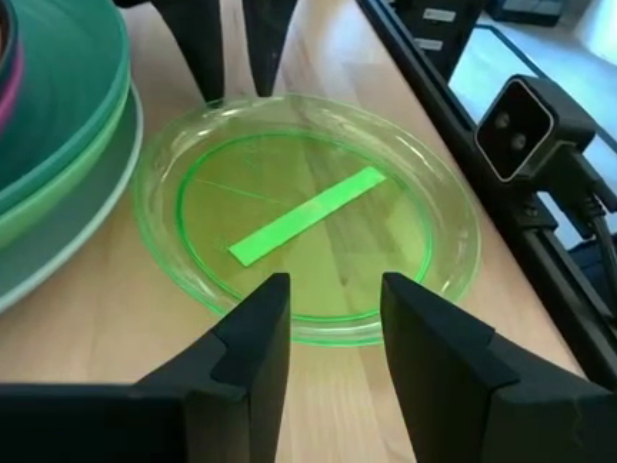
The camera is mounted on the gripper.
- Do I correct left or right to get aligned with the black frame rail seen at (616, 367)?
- right
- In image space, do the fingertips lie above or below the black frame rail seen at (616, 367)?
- above
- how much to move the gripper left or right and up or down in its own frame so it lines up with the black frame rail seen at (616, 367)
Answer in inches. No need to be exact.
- right 5 inches, then down 3 inches
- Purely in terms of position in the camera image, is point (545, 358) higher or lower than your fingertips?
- lower
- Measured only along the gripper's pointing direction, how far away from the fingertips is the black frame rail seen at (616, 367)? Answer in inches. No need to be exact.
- roughly 2 inches
